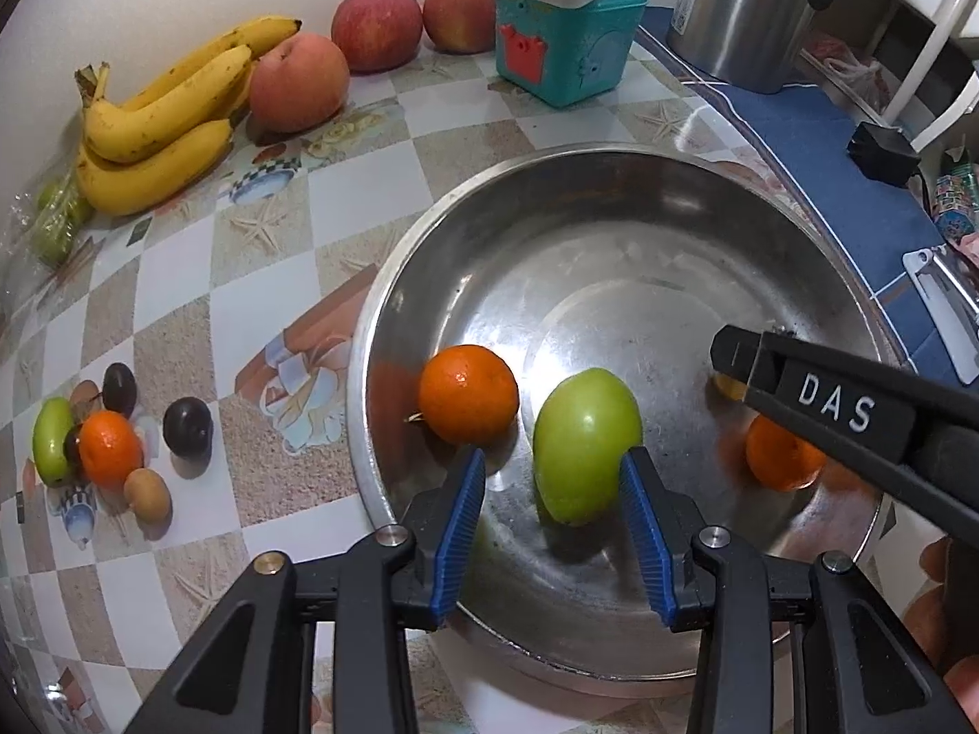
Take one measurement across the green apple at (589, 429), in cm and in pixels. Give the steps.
Real size ≈ 5.0 cm
Edges: (550, 514), (614, 376)
Size in the image = √((614 - 550)² + (514 - 376)²) = 152 px
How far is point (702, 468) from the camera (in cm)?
16.5
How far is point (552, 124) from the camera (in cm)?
24.3
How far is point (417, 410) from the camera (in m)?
0.153
